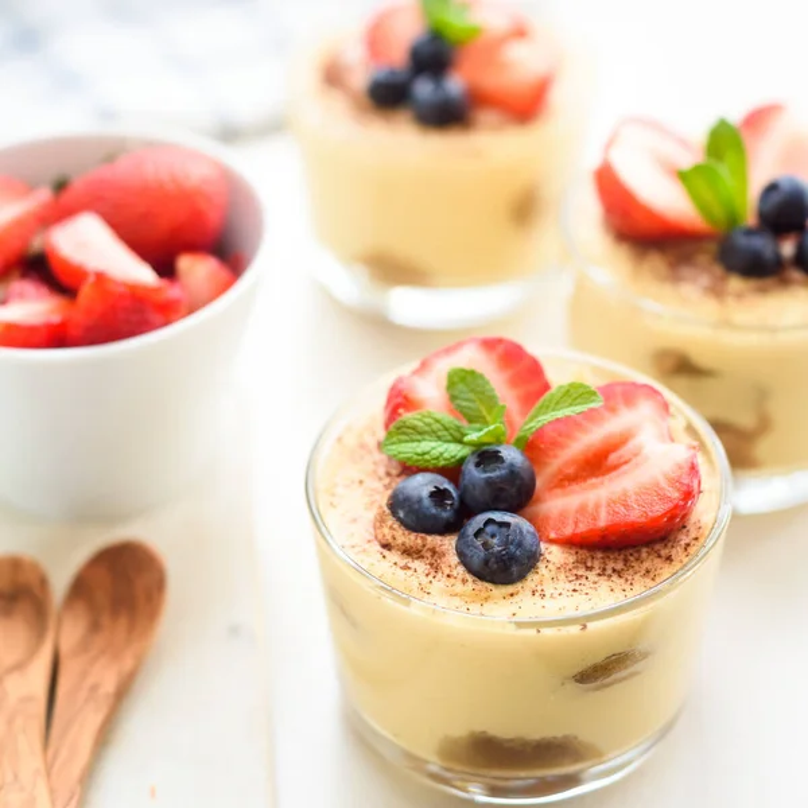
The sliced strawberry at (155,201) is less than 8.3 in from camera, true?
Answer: No
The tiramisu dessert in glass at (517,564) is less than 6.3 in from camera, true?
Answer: No
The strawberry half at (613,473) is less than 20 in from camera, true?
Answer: Yes
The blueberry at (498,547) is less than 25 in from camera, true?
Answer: Yes
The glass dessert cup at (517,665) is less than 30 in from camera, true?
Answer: Yes
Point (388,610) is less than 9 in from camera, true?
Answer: No
